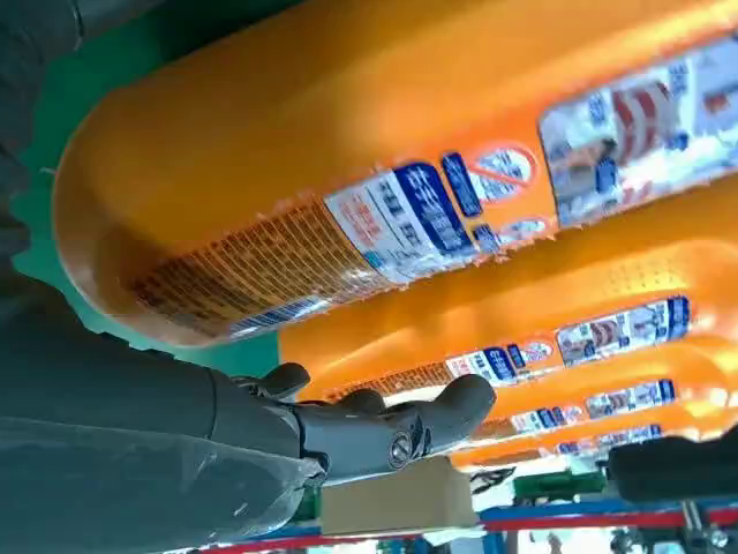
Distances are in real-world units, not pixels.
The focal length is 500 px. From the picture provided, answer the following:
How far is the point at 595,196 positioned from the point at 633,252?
0.080 metres

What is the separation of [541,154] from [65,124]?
14.5cm

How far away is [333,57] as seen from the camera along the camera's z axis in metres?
0.106

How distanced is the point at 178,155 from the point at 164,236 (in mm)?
21

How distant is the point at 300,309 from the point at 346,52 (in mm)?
74

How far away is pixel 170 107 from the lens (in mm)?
120

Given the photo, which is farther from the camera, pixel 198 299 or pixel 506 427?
pixel 506 427

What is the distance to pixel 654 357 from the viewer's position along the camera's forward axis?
0.918 ft

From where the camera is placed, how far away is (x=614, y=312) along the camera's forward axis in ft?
0.636

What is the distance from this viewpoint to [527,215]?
12.0cm

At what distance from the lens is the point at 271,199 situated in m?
0.117

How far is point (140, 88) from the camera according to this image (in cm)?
12.7

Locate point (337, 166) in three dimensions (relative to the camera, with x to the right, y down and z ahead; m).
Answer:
(-0.007, -0.025, 0.112)

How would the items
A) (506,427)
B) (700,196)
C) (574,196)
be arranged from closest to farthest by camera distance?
(574,196) → (700,196) → (506,427)

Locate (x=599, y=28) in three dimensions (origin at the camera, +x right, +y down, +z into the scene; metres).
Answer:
(0.042, -0.046, 0.091)

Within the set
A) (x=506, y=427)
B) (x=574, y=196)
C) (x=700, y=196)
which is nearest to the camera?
(x=574, y=196)

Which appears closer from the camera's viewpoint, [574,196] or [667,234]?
[574,196]

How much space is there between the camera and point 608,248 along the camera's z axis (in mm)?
185

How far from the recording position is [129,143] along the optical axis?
0.122m

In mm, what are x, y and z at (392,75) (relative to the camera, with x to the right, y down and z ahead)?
(5, -41, 103)

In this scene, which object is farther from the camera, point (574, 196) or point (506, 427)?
point (506, 427)

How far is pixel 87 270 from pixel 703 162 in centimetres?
15.6

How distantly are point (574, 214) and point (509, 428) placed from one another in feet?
0.792
